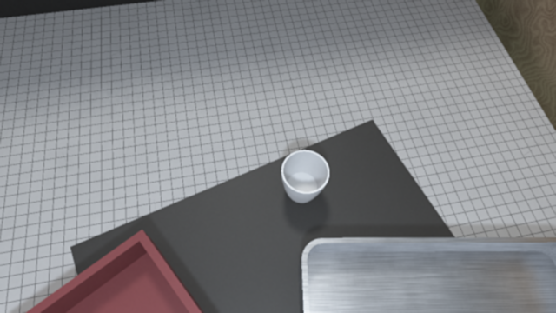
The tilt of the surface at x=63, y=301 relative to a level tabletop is 89 degrees.
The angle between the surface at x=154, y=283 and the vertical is 90 degrees.
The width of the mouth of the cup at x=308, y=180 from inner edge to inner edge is 5.3 cm.
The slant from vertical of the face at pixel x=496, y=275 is 90 degrees.
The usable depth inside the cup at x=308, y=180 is 4.6 cm.
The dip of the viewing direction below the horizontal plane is 63 degrees.
